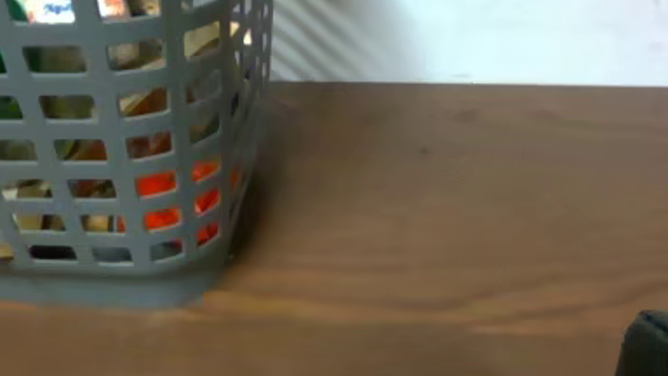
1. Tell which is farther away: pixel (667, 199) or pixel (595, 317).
Pixel (667, 199)
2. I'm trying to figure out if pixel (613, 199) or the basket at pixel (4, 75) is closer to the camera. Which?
The basket at pixel (4, 75)
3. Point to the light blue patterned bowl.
Not visible
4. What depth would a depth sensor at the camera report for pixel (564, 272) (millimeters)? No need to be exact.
365 mm
